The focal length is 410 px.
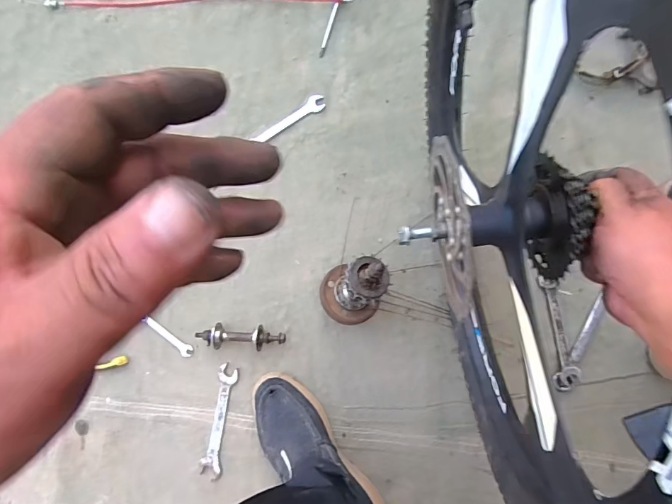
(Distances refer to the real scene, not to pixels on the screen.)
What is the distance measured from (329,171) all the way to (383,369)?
12.49 inches

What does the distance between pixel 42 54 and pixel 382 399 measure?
817mm

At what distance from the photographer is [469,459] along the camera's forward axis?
604mm

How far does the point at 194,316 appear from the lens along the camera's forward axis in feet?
2.213

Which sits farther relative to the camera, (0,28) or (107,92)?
(0,28)

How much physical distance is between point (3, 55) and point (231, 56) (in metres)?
0.422

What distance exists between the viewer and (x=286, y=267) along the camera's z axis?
0.664 metres

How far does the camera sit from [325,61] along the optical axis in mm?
654

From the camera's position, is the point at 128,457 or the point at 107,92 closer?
the point at 107,92

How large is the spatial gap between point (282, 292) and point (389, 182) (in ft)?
0.794

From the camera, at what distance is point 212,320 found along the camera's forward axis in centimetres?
67.2

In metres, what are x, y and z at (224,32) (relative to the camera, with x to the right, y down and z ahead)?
(-0.182, -0.358, 0.671)

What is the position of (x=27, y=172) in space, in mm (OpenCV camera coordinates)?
(-81, -21, 107)

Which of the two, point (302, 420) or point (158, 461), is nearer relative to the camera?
point (302, 420)

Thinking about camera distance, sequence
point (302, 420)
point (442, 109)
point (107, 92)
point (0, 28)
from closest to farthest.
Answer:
point (107, 92)
point (442, 109)
point (302, 420)
point (0, 28)

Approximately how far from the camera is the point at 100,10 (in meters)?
0.706

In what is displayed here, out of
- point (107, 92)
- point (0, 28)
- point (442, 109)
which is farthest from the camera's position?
point (0, 28)

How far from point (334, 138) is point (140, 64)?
0.358 m

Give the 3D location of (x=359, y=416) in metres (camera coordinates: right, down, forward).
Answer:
(0.036, 0.251, 0.635)

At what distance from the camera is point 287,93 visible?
2.156 feet

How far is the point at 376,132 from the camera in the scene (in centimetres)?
64.7

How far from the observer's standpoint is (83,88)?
118 millimetres

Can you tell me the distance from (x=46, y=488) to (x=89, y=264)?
0.853 metres
